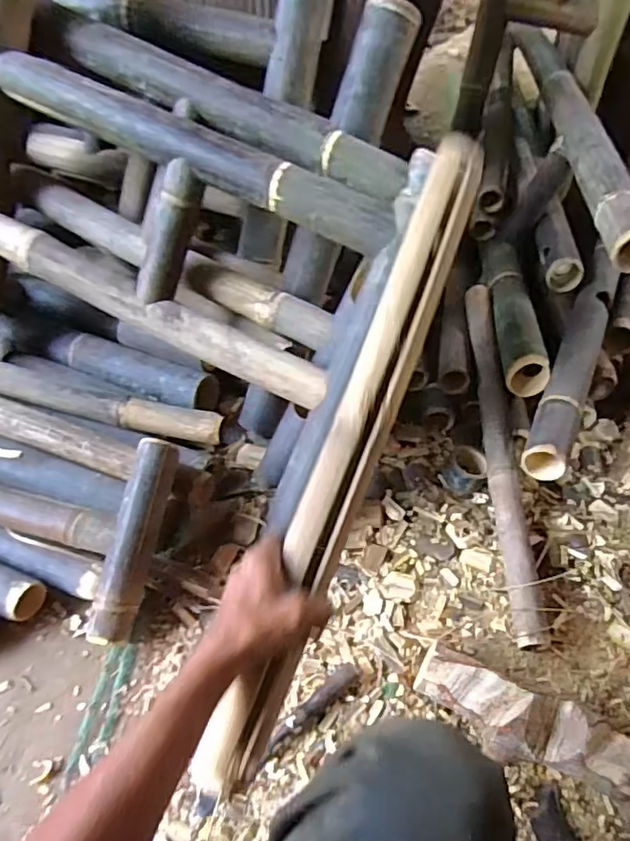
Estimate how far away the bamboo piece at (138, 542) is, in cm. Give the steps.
Opposite edges: (163, 441), (105, 645)
Physical size ≈ 28.0 cm
Size in the image = sqrt((163 - 105)^2 + (645 - 441)^2) = 212 px
Focal length ≈ 580 px
Distance from the camera = focal length * physical size / size in the image = 580 * 28.0 / 212 = 76.6 cm
